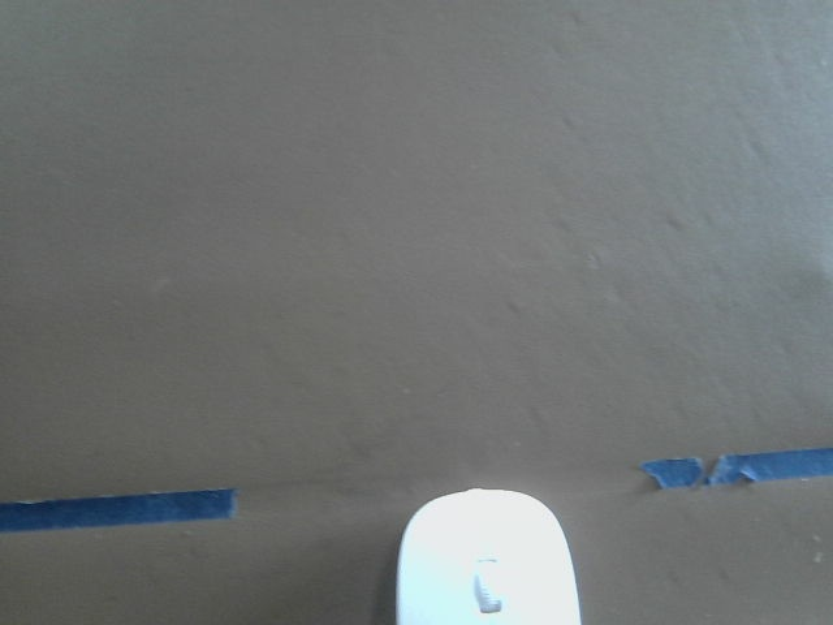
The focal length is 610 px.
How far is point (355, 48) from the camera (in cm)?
22.0
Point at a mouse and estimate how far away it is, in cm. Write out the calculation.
Location: (484, 554)
Opposite edges: (398, 556), (570, 556)
Apparent size = 570 - 398 = 172 px
Actual size ~ 5.6 cm
Distance = focal length * actual size / apparent size = 610 * 5.6 / 172 = 19.9 cm
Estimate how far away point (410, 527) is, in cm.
19.6
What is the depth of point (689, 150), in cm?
22.4
